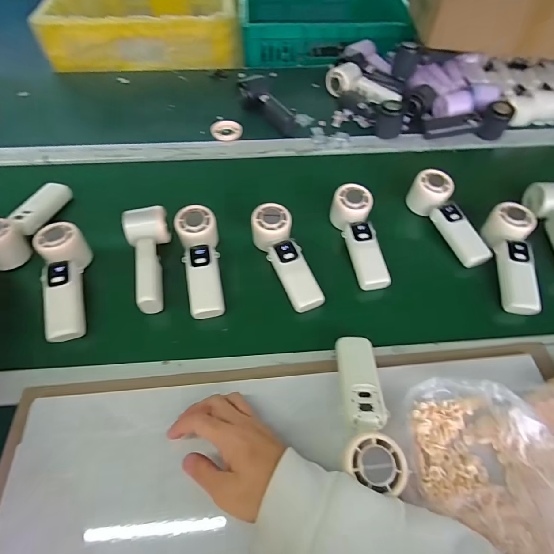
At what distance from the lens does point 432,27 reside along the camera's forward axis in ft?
2.37

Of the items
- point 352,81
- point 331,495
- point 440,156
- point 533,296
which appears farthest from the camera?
point 352,81

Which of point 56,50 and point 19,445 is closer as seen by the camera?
point 19,445

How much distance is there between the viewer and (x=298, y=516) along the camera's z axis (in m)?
0.27

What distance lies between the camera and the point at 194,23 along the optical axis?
79.3 cm

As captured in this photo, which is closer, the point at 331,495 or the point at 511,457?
the point at 331,495

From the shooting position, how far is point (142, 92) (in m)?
0.76

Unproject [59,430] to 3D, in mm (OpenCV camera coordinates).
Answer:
(-235, 165, 369)

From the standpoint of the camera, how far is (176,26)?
78.4cm

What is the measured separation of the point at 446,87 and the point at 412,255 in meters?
0.40

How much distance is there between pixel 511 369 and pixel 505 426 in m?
0.09

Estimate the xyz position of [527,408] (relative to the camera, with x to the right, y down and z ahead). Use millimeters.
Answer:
(256, 135, 351)

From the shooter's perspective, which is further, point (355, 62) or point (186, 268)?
point (355, 62)

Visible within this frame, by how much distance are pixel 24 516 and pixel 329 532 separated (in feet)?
0.96

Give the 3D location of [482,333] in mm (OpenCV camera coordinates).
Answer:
(321, 89, 536)

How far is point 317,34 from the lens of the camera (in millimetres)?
864

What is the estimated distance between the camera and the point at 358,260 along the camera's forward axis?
49.8 centimetres

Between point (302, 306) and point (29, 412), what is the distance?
0.34 meters

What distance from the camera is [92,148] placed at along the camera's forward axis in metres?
0.66

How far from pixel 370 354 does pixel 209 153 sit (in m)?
0.47

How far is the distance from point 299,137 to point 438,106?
0.957 feet

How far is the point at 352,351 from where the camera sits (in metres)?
0.40

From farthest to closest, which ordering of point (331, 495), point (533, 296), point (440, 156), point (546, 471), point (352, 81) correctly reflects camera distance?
1. point (352, 81)
2. point (440, 156)
3. point (533, 296)
4. point (546, 471)
5. point (331, 495)
